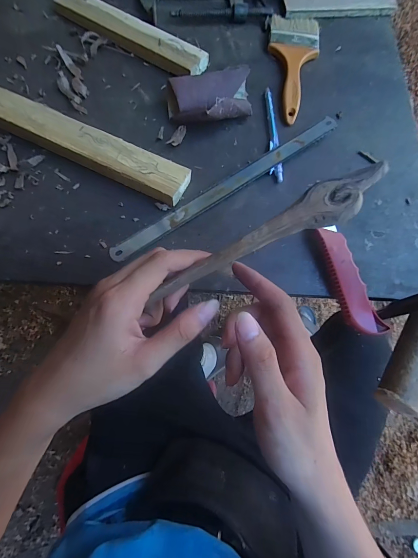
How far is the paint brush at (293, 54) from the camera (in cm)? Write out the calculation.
Edge pixels: (292, 18), (292, 124)
Actual size across the line of sight ~ 14.4 cm
Size in the image = 124 - 18 = 106 px
Focal length ~ 290 px
Depth = focal length * actual size / size in the image = 290 * 14.4 / 106 = 39.4 cm
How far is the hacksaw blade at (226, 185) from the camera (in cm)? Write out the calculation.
Edge pixels: (110, 259), (336, 121)
Actual size across the line of sight ~ 30.2 cm
Size in the image = sqrt((336 - 110)**2 + (259 - 121)**2) = 265 px
Depth = focal length * actual size / size in the image = 290 * 30.2 / 265 = 33.0 cm
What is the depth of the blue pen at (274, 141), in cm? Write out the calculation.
Edge pixels: (271, 92), (276, 182)
Actual size across the line of sight ~ 11.1 cm
Size in the image = sqrt((276 - 271)**2 + (182 - 92)**2) = 90 px
Depth = focal length * actual size / size in the image = 290 * 11.1 / 90 = 35.8 cm
